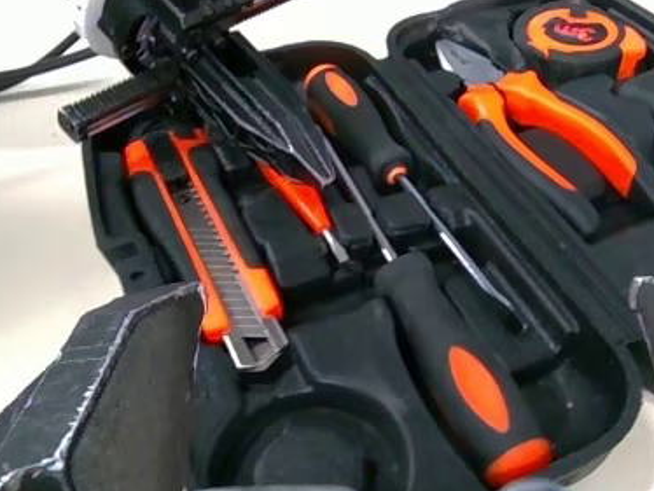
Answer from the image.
Judging by depth only, is pixel x=210, y=439 nearer to the viewer than pixel x=194, y=14?
A) Yes B) No
Answer:
A
I want to know how far pixel x=612, y=486 is from the camera.
A) 13.6 in B) 8.2 in
Answer:
B
Does the camera see pixel x=495, y=411 at a greater distance than pixel x=497, y=117?
A) No B) Yes
Answer:
A
which is nearer, pixel x=511, y=72 or pixel x=315, y=201
A) pixel x=315, y=201 B) pixel x=511, y=72
Answer:
A
